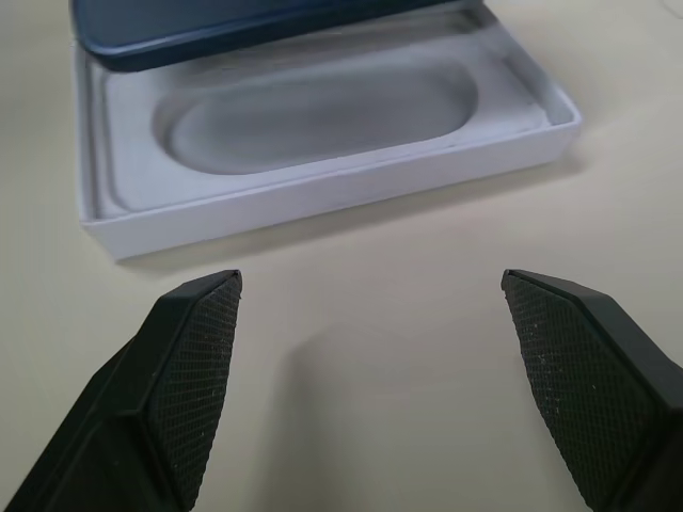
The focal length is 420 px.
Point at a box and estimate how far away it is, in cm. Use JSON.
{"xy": [319, 204], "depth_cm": 15.3}
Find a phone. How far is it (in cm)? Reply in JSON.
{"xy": [245, 28], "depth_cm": 11.8}
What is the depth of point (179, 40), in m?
0.116
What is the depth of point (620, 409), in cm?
6.1
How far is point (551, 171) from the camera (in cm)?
17.2
